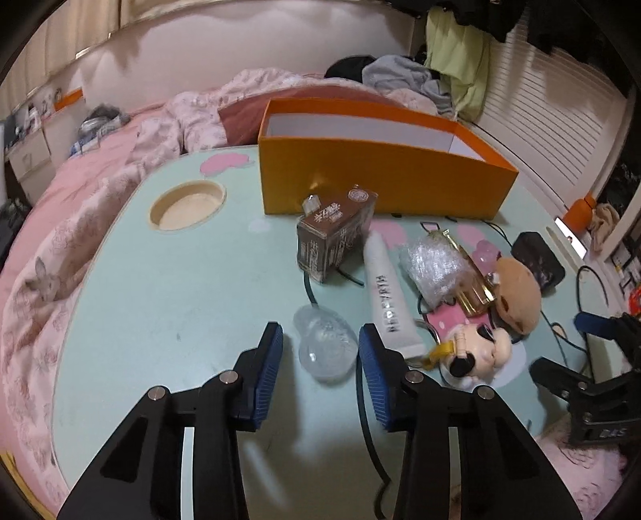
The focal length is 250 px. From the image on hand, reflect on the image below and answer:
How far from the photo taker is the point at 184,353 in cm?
11.7

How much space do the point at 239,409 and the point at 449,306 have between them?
0.462 ft

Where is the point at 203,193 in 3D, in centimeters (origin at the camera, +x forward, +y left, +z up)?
(22.0, 11.6, 7.5)

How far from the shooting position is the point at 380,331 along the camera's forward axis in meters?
0.121

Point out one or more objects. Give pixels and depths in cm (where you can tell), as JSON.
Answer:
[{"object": "doll keychain", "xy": [476, 352], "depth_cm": 9.5}, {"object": "clear plastic shell", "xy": [327, 348]}, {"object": "bubble-wrap ball", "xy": [433, 268], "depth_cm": 13.5}, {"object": "white tube", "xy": [388, 296], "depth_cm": 13.1}, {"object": "brown carton", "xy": [336, 236], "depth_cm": 13.2}, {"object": "mint table", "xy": [160, 303], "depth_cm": 13.5}]

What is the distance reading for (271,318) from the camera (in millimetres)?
136

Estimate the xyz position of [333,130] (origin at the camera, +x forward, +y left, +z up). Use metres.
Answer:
(0.251, -0.016, 0.158)

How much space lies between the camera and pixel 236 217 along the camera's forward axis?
0.190 meters

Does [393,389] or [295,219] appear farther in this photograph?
[295,219]

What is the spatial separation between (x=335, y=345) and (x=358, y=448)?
55mm

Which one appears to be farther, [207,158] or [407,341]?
[207,158]

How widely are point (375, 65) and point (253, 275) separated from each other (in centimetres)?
116.7

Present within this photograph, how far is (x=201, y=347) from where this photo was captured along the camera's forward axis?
12.1cm

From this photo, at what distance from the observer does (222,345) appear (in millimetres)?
123

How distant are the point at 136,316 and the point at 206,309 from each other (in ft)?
0.174

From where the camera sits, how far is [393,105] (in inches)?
11.90

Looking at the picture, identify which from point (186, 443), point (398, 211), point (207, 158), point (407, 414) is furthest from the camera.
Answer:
point (207, 158)

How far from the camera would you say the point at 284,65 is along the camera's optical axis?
0.923 m
